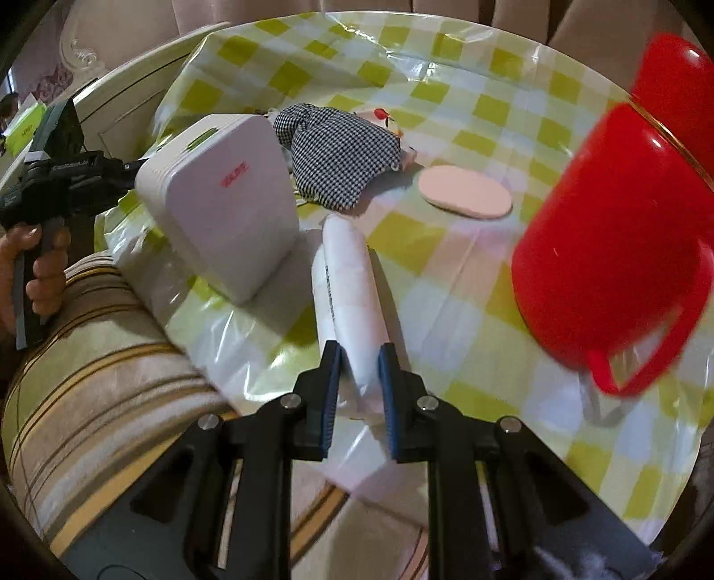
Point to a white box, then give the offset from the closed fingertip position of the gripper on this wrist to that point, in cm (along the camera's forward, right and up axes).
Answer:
(222, 196), offset (0.2, -7.6, 8.3)

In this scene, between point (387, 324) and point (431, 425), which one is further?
point (387, 324)

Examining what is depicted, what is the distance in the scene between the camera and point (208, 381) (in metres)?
0.166

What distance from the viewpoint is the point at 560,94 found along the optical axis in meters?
0.298

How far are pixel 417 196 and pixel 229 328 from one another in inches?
7.82

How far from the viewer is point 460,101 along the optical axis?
1.180ft

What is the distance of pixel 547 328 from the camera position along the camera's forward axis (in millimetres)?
152

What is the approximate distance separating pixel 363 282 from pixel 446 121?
33.4cm

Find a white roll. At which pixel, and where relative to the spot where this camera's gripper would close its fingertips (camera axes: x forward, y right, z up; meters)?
[350, 285], offset (0.015, -0.006, 0.034)

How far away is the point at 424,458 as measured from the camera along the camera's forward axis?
62 millimetres

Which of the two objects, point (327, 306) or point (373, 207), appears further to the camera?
point (373, 207)

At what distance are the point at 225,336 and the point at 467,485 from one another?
0.590ft

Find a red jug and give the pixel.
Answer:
(612, 232)

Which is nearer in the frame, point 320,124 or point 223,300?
point 223,300

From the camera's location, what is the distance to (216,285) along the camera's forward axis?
0.576ft

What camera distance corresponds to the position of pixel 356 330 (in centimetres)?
12.6

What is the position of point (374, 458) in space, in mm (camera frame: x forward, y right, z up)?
(137, 8, -103)

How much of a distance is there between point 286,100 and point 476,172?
0.319 meters

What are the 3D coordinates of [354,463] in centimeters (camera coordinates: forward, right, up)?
(13.6, -0.4, -10.6)

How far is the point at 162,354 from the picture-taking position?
0.170 meters
